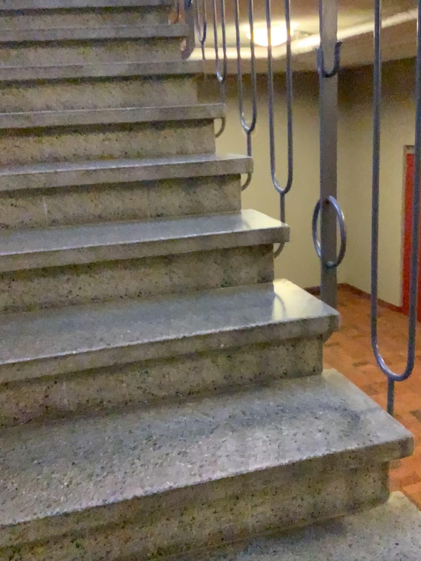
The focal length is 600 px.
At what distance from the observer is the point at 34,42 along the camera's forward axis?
253cm

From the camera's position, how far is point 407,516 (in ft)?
3.93

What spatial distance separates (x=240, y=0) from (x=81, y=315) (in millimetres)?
1146

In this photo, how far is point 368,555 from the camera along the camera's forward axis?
3.62 feet

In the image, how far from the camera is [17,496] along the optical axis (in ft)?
3.47

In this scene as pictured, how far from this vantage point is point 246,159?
1926 millimetres

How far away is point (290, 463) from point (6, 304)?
0.85m

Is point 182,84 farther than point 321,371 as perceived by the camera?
Yes

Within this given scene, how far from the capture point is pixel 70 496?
1048 millimetres

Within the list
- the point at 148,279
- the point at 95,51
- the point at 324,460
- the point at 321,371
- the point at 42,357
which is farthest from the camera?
the point at 95,51

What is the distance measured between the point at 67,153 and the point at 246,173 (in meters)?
0.62

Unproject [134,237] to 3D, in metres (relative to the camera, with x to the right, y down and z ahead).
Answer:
(-0.21, -0.12, 1.66)

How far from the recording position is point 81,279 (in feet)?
5.16

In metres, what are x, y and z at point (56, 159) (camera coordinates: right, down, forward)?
(-0.53, -0.41, 2.04)

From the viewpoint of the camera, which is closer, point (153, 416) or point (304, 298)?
point (153, 416)

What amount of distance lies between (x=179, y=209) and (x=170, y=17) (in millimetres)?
1383

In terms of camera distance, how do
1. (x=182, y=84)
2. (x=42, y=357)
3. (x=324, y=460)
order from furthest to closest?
(x=182, y=84)
(x=42, y=357)
(x=324, y=460)

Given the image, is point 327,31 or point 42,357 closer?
point 42,357

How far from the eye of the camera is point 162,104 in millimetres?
2183

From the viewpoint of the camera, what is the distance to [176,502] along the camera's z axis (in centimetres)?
110

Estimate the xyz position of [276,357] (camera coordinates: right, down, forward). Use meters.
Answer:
(0.16, 0.18, 1.42)

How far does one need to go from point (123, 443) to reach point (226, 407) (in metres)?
0.26

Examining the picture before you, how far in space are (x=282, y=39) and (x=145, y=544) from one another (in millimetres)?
1307
